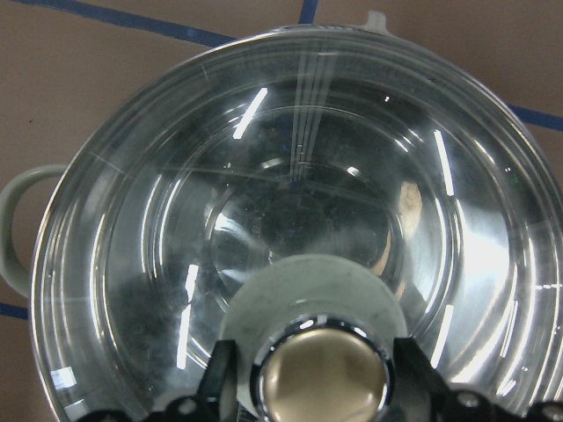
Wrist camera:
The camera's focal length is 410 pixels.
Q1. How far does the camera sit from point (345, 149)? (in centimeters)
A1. 22.7 cm or so.

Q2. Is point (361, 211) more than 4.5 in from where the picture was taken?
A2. Yes

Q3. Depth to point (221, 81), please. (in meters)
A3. Around 0.172 m.

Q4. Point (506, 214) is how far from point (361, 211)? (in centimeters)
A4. Roughly 8.2 cm in a straight line.

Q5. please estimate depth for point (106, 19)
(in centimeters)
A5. 29.0 cm from the camera.

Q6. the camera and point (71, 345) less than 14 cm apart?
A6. No

